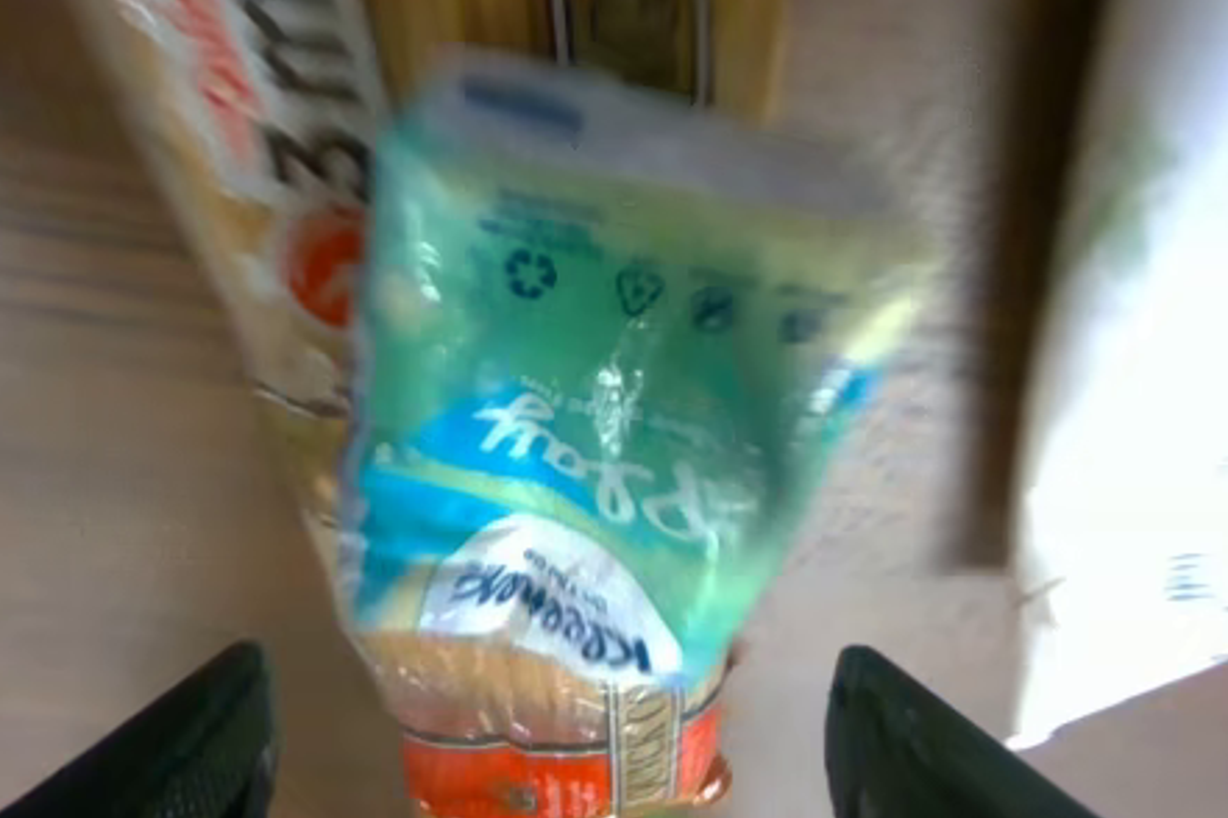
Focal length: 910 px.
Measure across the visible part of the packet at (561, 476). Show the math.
Actual size: about 5.0 cm
Edge pixels: (360, 408), (784, 552)
Size in the image = sqrt((784 - 360)^2 + (552 - 408)^2) = 448 px
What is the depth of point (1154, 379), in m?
0.122
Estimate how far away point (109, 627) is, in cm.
24.3
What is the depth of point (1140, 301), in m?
0.116
